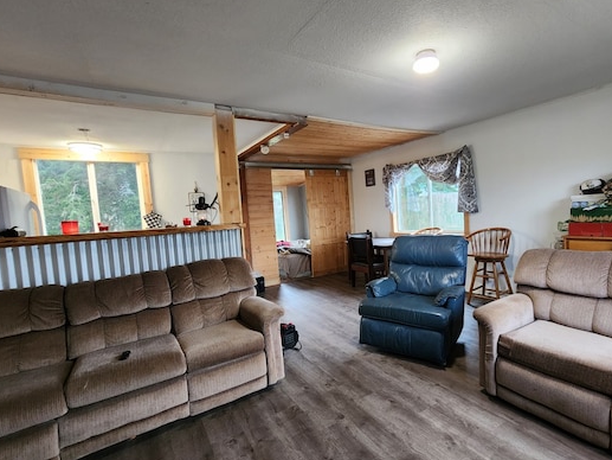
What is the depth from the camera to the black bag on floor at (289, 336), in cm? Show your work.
Opposite edges: (288, 322), (291, 349)
Real span parallel to the image plane ≈ 27.2 cm
Span in pixels = √((291 − 288)² + (349 − 322)²) = 27 px
Focal length ≈ 310 px
Distance from the camera = focal length × real span ÷ span in pixels = 310 × 27.2 ÷ 27 = 312.3 cm
